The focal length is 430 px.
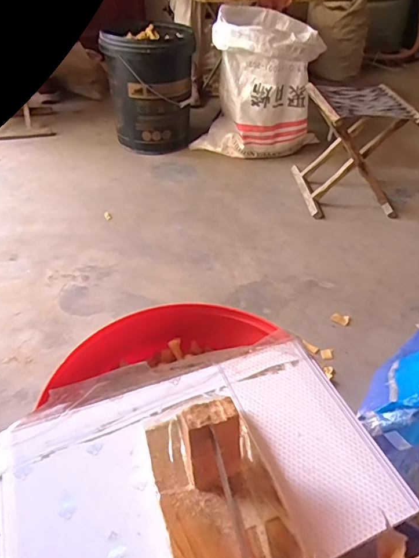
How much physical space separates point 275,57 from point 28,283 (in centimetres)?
98.5

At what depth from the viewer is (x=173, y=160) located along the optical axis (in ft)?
5.057

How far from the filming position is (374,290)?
3.416 feet

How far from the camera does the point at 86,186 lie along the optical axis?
4.566 feet

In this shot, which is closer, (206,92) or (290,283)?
(290,283)

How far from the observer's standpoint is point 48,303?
0.992 m

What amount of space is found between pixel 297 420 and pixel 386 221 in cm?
104.1

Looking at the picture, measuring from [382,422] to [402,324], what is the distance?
1.573ft

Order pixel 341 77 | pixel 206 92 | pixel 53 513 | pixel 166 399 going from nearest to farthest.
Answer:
pixel 53 513
pixel 166 399
pixel 206 92
pixel 341 77

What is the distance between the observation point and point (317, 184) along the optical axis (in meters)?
1.429

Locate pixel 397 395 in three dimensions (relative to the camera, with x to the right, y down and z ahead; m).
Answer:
(0.299, 0.185, 0.675)

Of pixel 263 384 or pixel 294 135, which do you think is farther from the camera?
pixel 294 135

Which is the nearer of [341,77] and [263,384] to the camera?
[263,384]

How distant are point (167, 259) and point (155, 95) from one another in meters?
0.648

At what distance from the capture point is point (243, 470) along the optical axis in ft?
1.078

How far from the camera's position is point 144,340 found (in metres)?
0.510

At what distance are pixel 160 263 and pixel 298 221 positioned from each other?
44.4 centimetres

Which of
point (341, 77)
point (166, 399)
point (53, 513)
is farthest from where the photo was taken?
point (341, 77)

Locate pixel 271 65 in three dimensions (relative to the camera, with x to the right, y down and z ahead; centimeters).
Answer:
(19.4, -67.1, 133.9)

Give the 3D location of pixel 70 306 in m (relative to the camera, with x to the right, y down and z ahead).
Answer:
(-0.321, 0.064, 0.985)

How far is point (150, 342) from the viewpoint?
0.515 m

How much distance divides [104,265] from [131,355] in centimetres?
62.8

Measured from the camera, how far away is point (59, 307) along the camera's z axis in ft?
3.224
